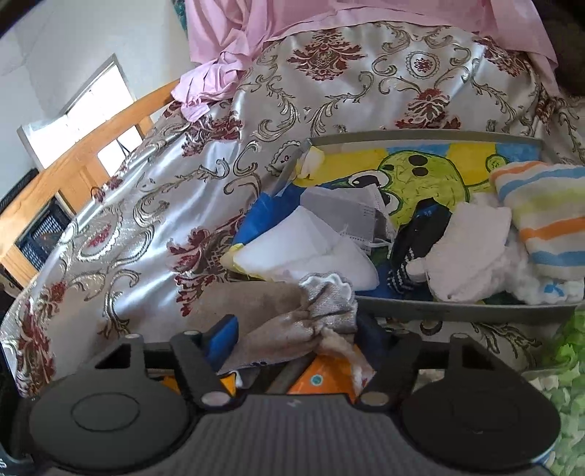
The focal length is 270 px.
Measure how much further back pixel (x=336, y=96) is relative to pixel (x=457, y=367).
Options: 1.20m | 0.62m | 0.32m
0.32m
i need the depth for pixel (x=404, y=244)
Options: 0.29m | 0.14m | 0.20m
0.20m
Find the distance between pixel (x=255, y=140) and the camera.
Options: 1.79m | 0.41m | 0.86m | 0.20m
0.41m
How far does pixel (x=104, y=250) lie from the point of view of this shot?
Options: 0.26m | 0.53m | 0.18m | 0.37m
0.26m
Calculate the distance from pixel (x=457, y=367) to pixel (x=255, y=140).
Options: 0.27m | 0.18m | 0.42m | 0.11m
0.42m
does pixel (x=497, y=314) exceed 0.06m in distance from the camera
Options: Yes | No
Yes
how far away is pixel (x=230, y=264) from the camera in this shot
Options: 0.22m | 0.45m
0.22m
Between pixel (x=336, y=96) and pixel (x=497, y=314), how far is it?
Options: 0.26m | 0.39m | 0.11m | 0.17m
0.39m
